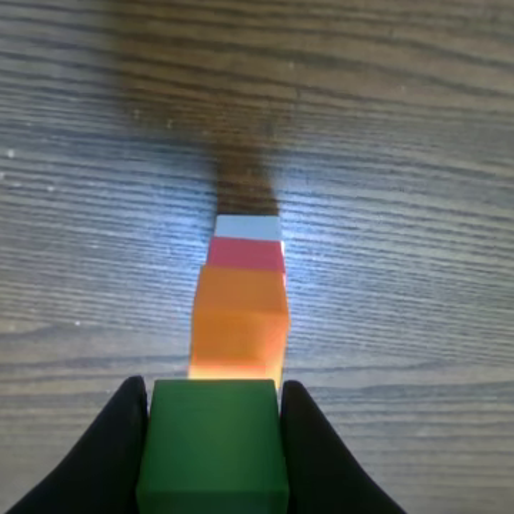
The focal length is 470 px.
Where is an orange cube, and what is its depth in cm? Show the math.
Location: (240, 316)
Opposite edges: (193, 321), (287, 328)
Apparent size = sqrt((287 - 193)^2 + (328 - 321)^2) = 94 px
True size: about 2.5 cm
Depth = focal length * true size / apparent size = 470 * 2.5 / 94 = 12.5 cm
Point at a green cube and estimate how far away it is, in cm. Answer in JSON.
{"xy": [212, 463], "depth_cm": 7.5}
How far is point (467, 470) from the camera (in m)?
0.244
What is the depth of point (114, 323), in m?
0.216
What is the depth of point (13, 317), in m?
0.217
